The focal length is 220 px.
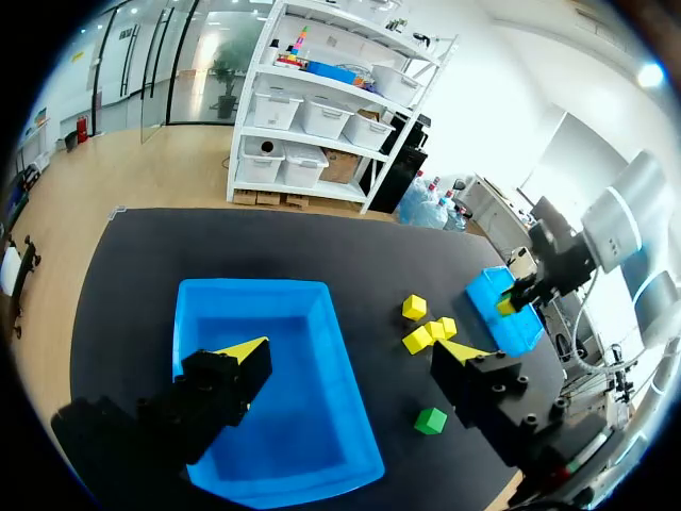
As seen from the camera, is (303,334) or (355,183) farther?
(355,183)

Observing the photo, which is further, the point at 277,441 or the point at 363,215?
the point at 363,215

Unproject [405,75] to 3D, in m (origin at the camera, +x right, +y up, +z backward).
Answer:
(0.356, 1.197, -1.049)

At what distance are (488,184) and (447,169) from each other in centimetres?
57.1

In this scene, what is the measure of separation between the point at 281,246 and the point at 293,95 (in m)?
1.288

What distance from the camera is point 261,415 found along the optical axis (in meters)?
0.189

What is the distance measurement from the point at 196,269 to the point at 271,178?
129.1cm

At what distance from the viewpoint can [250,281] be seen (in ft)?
0.728

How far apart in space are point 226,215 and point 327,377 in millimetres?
317

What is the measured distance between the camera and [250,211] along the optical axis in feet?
1.276

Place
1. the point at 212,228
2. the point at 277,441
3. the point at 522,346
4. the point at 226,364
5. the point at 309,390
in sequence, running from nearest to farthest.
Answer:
the point at 226,364 < the point at 277,441 < the point at 309,390 < the point at 212,228 < the point at 522,346

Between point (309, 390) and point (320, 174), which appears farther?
point (320, 174)

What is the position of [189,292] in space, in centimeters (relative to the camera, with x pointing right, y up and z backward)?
(-16.9, -3.4, -19.0)

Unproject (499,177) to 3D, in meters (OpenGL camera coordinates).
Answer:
(2.199, 1.227, -2.618)

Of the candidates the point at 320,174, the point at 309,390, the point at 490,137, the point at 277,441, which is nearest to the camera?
the point at 277,441

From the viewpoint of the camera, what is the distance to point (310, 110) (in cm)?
113.4

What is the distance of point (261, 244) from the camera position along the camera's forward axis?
34.9 cm

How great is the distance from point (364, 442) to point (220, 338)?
200 mm

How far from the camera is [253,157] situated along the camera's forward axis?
1181 millimetres

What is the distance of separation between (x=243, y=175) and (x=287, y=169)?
0.323 meters

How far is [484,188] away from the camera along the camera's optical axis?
271.9 centimetres

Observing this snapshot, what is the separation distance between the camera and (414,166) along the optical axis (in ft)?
5.602

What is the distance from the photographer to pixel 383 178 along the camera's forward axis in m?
1.674
